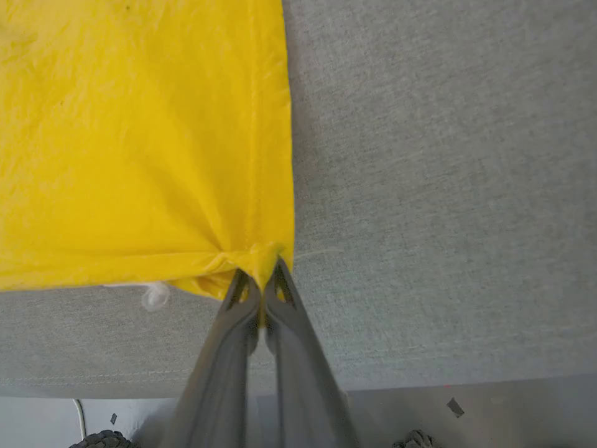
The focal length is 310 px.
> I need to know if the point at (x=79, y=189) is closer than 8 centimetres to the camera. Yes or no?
No.
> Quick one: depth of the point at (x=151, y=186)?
14.5 centimetres.
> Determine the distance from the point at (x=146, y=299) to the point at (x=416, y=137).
15.4 centimetres.
